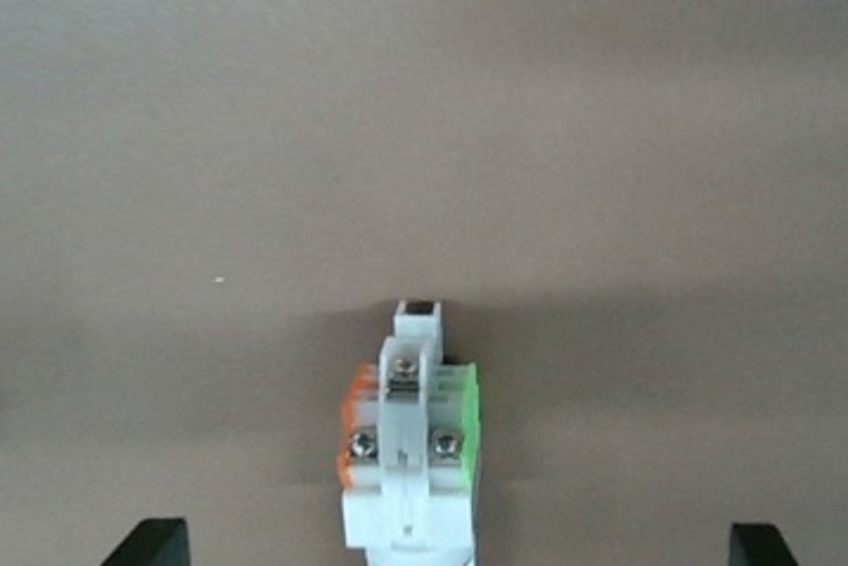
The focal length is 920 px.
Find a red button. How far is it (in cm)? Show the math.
Location: (413, 472)
Edges: (339, 468), (477, 468)
Size in pixels = 477 - 339 = 138 px
Physical size ≈ 3.1 cm
Distance = focal length · physical size / size in pixels = 920 · 3.1 / 138 = 20.7 cm
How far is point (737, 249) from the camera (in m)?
0.232
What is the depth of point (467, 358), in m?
0.240
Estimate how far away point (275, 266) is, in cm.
23.2
